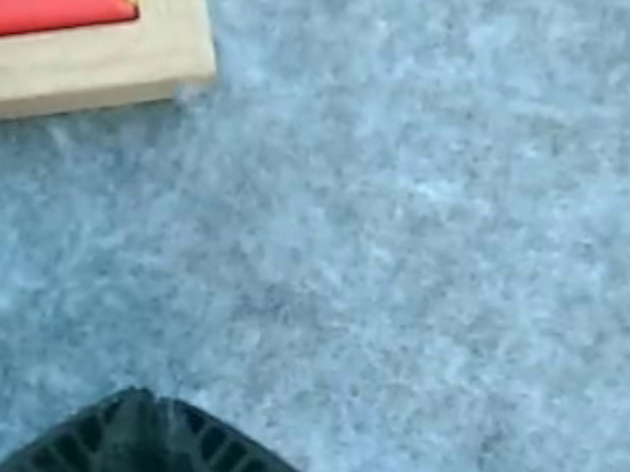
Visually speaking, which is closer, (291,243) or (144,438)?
(144,438)

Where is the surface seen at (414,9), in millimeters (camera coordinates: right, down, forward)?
(16, -36, 147)

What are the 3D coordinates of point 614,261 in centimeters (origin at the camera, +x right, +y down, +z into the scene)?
(4.6, 0.4, 14.8)

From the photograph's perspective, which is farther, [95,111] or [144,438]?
[95,111]

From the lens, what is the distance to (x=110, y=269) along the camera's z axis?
13.1cm

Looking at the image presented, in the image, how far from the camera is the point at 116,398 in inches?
4.68

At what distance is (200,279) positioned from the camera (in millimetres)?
134

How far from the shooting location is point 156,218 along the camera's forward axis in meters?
0.13

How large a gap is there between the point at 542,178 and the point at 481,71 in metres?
0.02

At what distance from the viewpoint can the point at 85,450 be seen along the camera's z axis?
107 millimetres

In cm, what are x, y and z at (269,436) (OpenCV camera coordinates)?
(-0.7, 2.9, 13.3)

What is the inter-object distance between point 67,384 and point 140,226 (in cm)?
2.5

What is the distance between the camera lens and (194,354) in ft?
0.43

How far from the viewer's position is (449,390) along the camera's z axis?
0.457ft

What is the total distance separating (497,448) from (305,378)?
1.21 inches

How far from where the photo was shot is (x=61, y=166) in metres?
0.13

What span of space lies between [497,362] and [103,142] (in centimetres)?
6.8

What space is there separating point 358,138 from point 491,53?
0.03 meters

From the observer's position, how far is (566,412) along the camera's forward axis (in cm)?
14.3

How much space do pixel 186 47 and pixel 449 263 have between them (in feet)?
0.17
